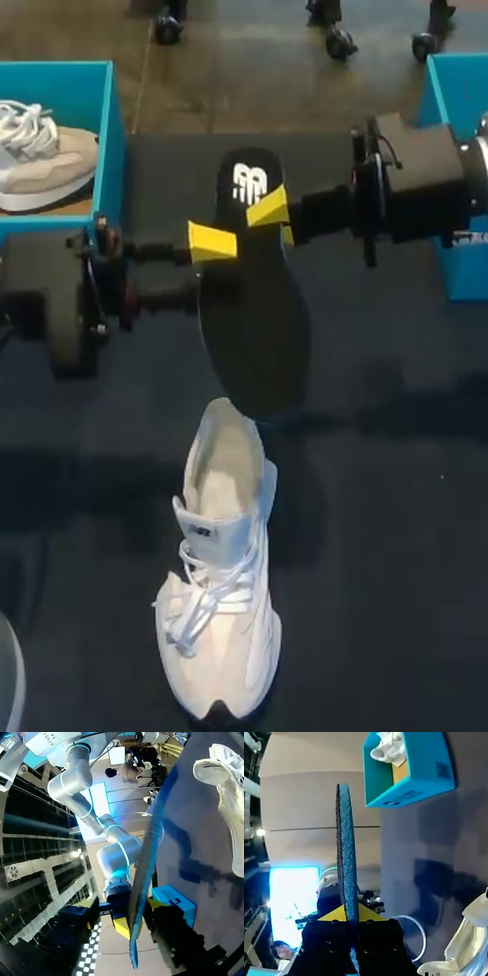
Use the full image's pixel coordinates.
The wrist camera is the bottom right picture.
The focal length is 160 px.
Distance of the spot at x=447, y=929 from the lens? About 1.2 ft
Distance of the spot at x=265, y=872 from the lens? About 18.5 ft
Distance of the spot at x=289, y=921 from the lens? About 5.2 ft
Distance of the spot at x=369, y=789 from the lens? About 2.0 ft
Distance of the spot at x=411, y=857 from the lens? About 1.9 ft
